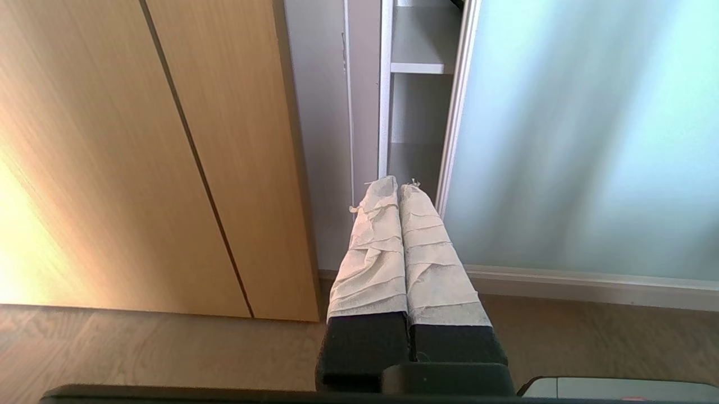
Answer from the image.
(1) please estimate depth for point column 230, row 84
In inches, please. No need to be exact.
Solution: 17
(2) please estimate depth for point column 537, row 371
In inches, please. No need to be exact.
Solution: 30
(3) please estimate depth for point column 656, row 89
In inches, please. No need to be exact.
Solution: 21
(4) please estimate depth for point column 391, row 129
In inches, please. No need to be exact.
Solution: 25
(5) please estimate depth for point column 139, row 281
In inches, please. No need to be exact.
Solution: 27
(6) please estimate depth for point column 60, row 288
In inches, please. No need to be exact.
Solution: 28
